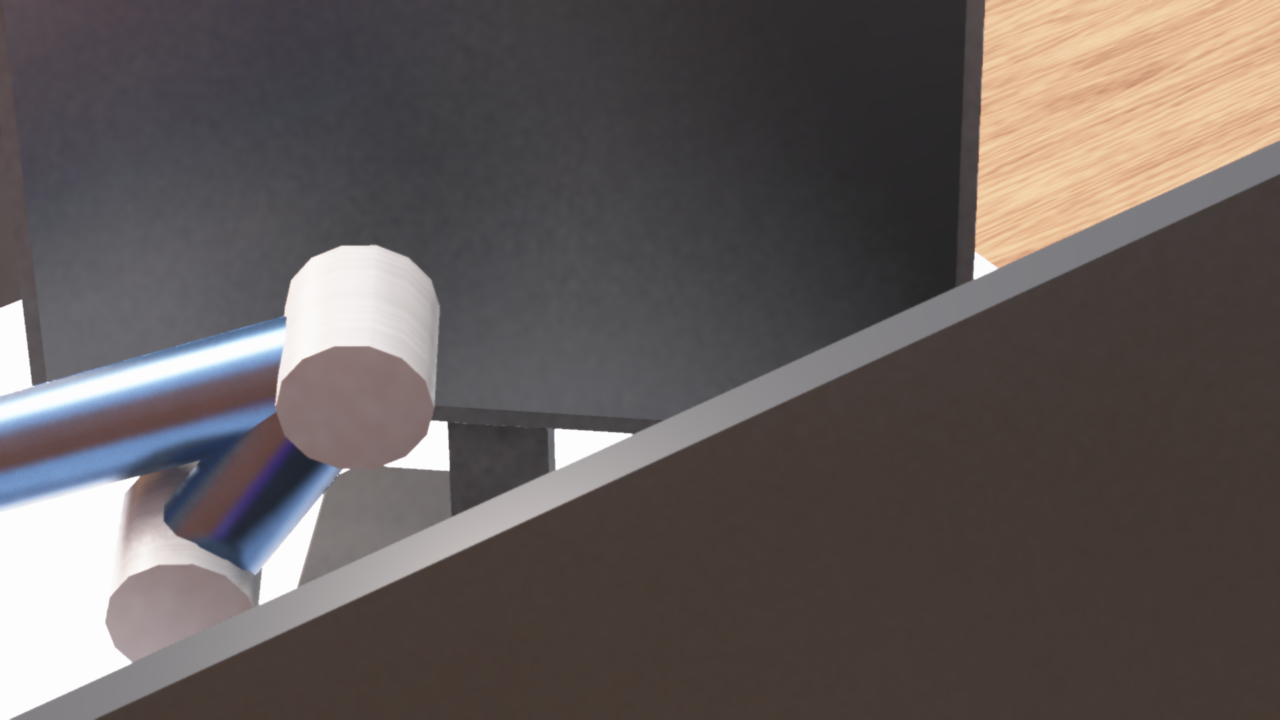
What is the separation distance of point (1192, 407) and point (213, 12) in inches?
21.61

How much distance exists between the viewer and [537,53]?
7.250 ft

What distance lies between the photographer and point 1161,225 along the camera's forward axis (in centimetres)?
193.4

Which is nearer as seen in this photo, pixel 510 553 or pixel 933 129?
pixel 510 553

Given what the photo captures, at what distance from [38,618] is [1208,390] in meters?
0.722

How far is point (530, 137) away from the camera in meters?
2.241

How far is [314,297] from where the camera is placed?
2097 millimetres

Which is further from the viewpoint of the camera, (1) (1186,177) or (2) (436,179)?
(1) (1186,177)

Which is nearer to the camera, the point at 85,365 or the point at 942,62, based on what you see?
the point at 942,62

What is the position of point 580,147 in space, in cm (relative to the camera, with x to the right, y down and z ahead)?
(-3.0, -10.9, 224.1)

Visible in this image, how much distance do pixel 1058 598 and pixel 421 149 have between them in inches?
17.33

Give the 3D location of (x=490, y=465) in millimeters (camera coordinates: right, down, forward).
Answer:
(-81, 57, 2386)

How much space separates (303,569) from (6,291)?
0.597 metres

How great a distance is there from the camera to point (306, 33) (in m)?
2.219

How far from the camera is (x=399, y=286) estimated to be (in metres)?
2.104

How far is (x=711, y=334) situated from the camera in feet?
7.553

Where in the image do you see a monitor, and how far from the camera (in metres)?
(512,177), 2.257 metres

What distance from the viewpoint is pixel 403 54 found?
7.283ft
